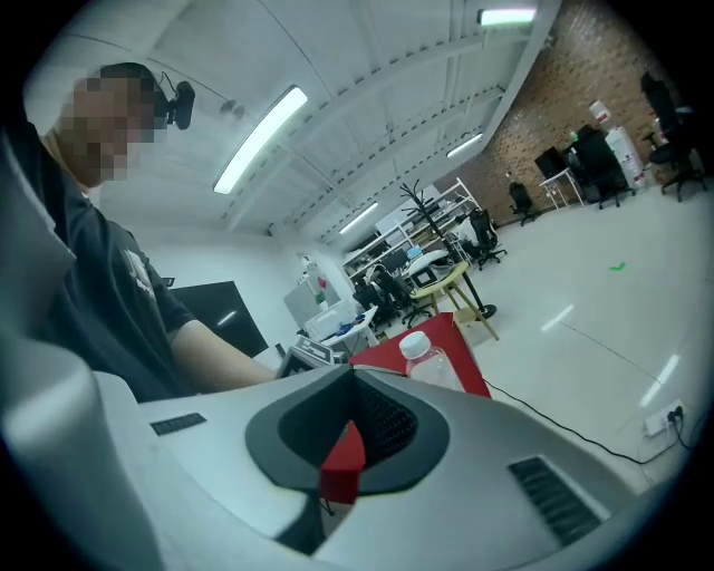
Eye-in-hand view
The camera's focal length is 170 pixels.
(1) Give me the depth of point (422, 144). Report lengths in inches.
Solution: 113.6 inches
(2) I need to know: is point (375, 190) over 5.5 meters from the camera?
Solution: nope
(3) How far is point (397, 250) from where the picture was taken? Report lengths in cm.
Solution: 416.3 centimeters
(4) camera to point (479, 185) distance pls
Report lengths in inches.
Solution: 150.1 inches
